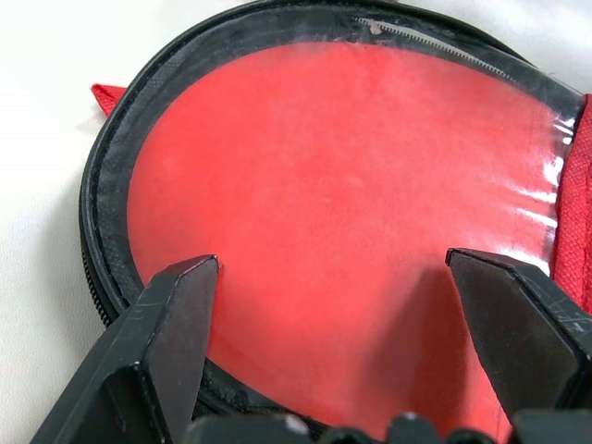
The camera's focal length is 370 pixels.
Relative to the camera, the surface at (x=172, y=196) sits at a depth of 11.5 cm.
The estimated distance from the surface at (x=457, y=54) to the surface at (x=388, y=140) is 6.7 cm.
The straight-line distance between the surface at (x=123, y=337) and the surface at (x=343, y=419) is 5.8 cm.
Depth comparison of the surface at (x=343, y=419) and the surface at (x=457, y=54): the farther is the surface at (x=457, y=54).
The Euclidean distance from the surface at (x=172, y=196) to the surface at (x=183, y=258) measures 2.2 cm.
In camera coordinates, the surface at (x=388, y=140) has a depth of 13.6 cm.
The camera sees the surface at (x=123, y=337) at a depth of 6.2 cm.
